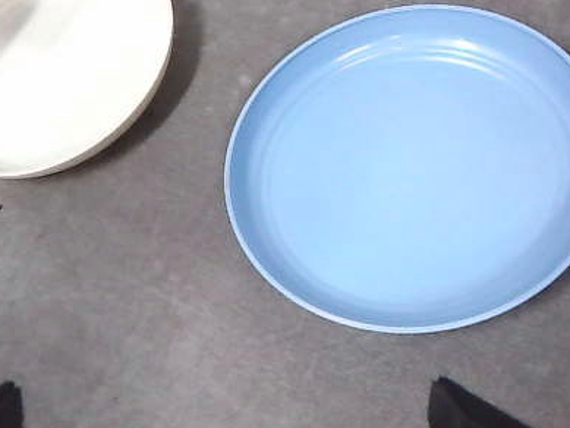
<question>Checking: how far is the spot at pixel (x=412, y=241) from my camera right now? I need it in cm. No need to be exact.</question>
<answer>36cm</answer>
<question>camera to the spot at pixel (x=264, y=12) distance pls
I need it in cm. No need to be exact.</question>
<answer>46cm</answer>
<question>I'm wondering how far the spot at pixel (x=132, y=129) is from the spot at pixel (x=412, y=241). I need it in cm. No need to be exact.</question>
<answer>20cm</answer>
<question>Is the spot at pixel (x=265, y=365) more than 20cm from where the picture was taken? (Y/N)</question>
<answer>Y</answer>
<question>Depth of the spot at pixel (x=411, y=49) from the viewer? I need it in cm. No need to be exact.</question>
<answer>41cm</answer>
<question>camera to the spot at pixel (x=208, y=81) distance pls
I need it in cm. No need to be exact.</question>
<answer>45cm</answer>
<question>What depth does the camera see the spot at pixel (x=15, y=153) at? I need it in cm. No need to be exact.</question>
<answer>45cm</answer>
